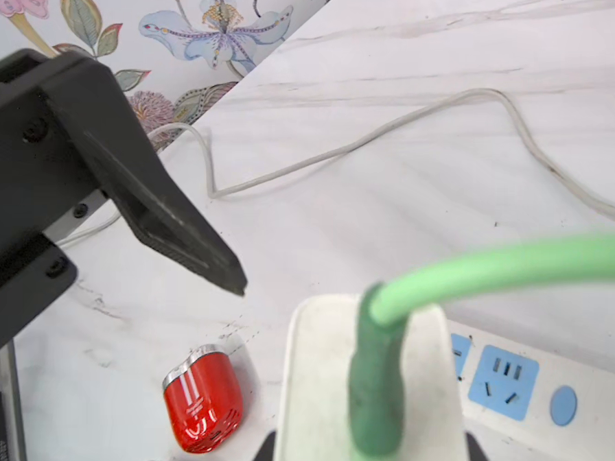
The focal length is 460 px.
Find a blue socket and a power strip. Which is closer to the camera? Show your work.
Blue socket: pixel (508, 386), depth ≈ 26.8 cm
Power strip: pixel (596, 437), depth ≈ 23.6 cm
Depths: 23.6 < 26.8
Answer: power strip
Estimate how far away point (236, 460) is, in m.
0.343
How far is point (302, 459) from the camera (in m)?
0.068
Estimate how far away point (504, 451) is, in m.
0.275
